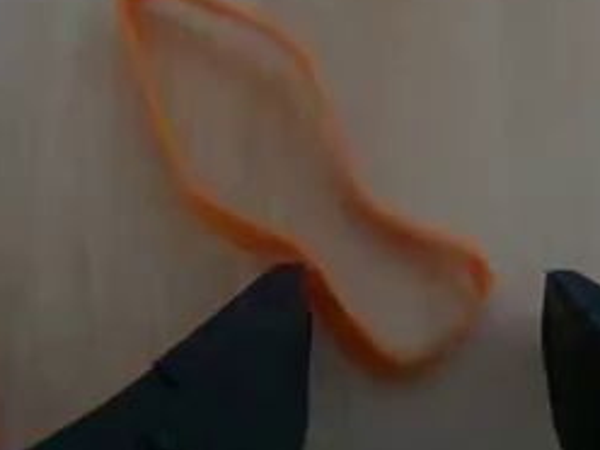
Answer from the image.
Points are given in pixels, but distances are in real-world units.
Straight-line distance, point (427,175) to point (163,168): 3.9 cm.
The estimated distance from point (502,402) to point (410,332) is 1.5 cm.
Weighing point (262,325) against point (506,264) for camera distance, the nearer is point (262,325).
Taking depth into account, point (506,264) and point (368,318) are 2.2 cm apart.
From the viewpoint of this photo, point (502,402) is 10.3 cm away.
